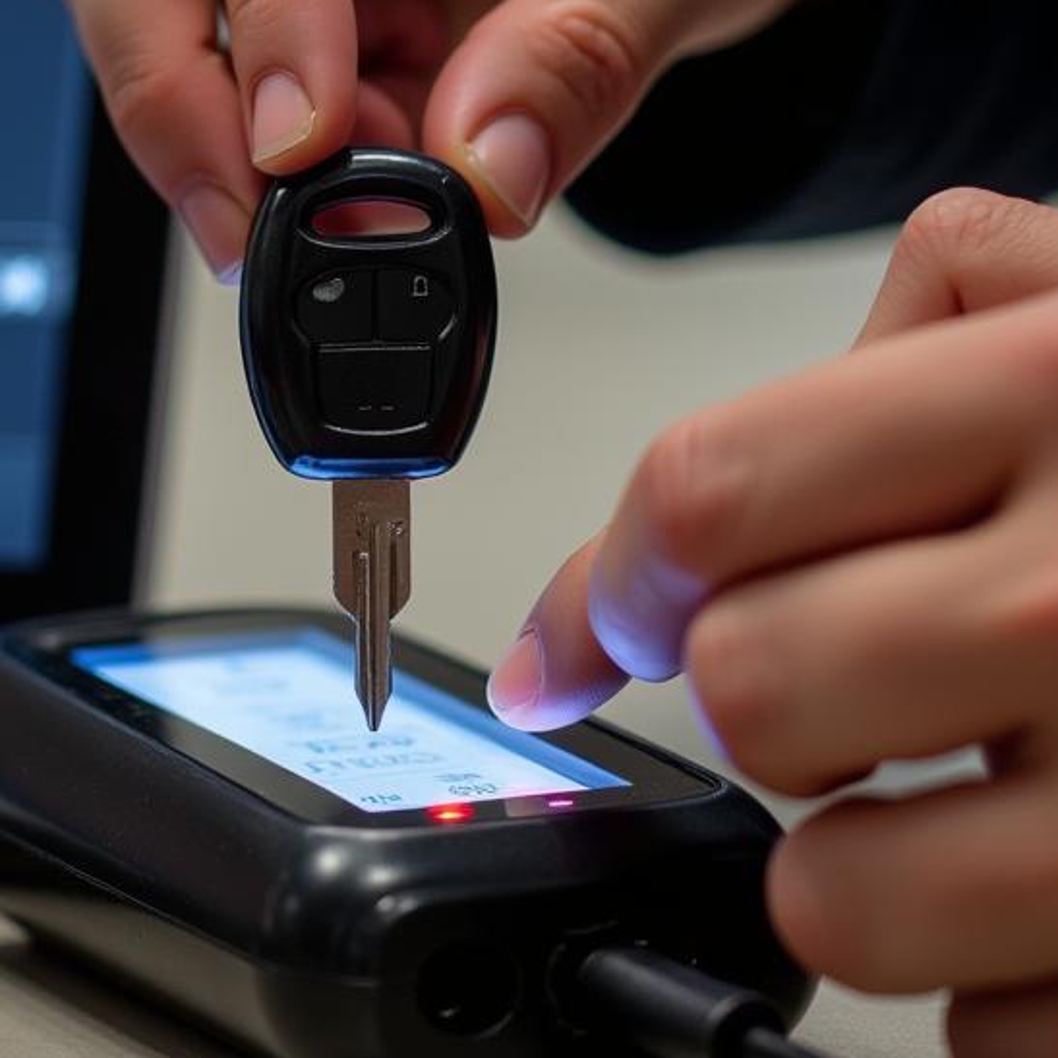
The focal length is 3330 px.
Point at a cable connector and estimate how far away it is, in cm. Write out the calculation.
Location: (672, 1012)
Edges: (575, 971), (784, 1031)
Size in pixels = √((784 - 575)² + (1031 - 971)²) = 217 px
Actual size ≈ 2.6 cm
Depth = focal length · actual size / size in pixels = 3330 · 2.6 / 217 = 39.9 cm
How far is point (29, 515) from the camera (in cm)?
60.4
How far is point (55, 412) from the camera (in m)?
0.60
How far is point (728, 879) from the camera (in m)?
0.41
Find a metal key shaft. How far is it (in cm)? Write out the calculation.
Location: (372, 579)
Edges: (370, 480), (372, 728)
Size in pixels = √((372 - 370)² + (728 - 480)²) = 248 px
Actual size ≈ 3.3 cm
Depth = focal length · actual size / size in pixels = 3330 · 3.3 / 248 = 44.3 cm
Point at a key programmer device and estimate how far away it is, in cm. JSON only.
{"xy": [345, 853], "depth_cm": 39.9}
